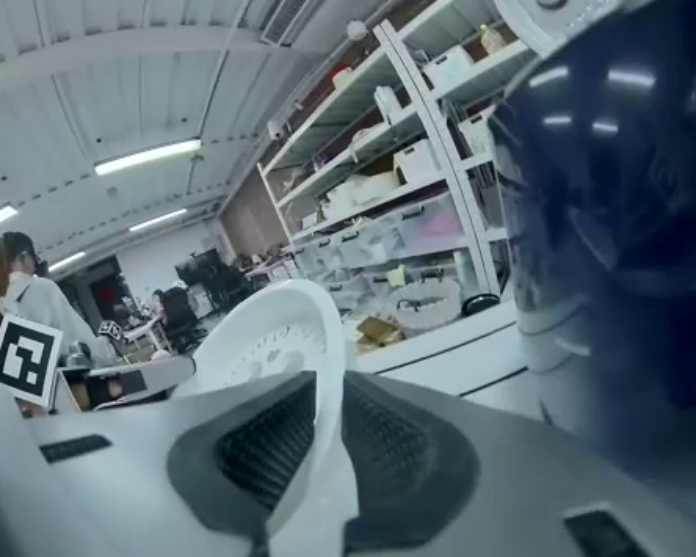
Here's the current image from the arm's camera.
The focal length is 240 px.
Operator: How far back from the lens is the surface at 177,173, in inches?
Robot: 124.3 in
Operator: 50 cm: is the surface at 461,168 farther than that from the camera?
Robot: yep
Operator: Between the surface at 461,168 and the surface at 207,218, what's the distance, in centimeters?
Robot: 593.5 cm
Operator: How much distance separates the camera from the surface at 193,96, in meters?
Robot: 1.761 m
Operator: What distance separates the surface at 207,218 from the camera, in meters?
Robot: 5.267 m
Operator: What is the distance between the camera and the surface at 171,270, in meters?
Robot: 4.711 m
